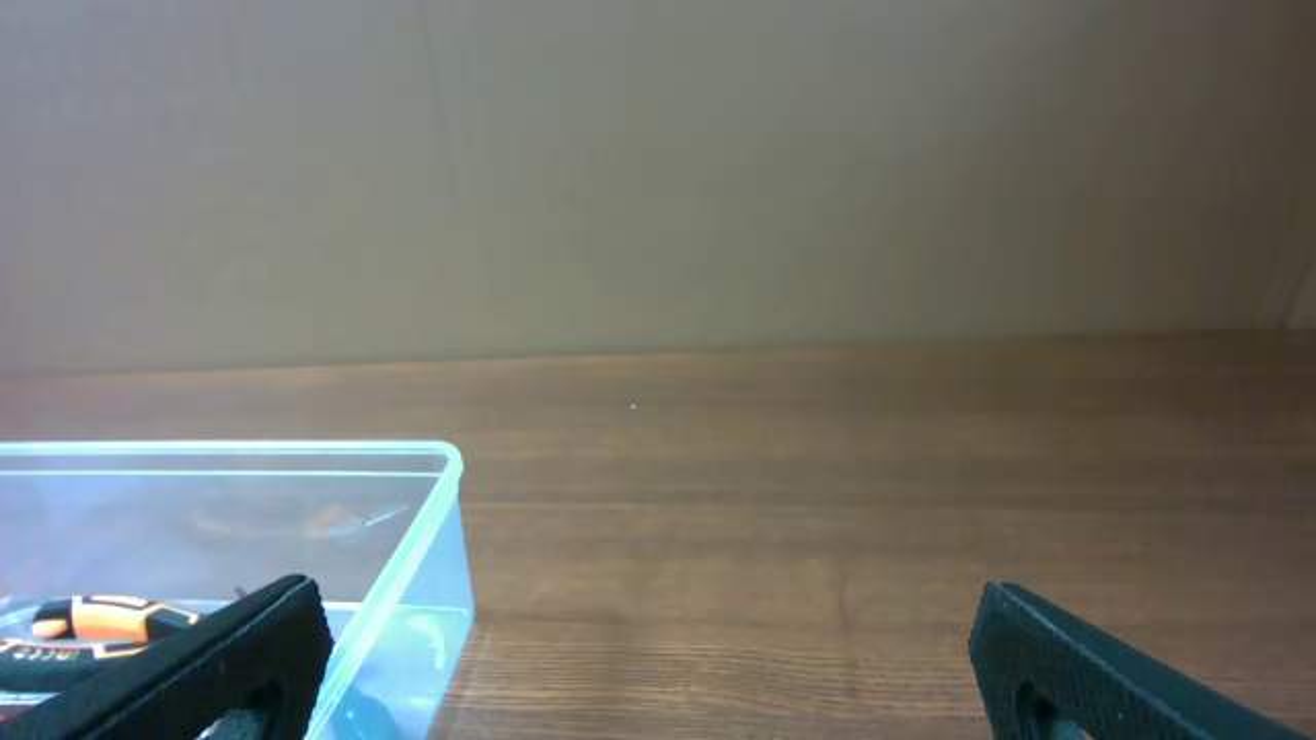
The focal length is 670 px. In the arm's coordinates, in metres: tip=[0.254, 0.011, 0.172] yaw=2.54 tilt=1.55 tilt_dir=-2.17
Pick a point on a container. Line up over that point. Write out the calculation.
Container: at (175, 523)
Going straight down, the gripper lands: below the picture
Offset right in the picture: about -0.259 m
Offset up in the picture: about 0.203 m
Picture right, in the arm's axes = (cos(yaw), sin(yaw)) = (cos(2.54), sin(2.54)) = (-0.824, 0.566)
Picture up, in the arm's axes = (-sin(yaw), cos(yaw)) = (-0.566, -0.824)
Move = offset right * picture right + offset up * picture up = -0.259 * (-0.824, 0.566) + 0.203 * (-0.566, -0.824) = (0.099, -0.314) m
Target = tip + move = (0.254, 0.011) + (0.099, -0.314) = (0.353, -0.303) m
Length of the move = sqrt(0.099^2 + (-0.314)^2) = 0.329 m
Lined up before the move (within 0.02 m)? 0.329 >= 0.02, so no
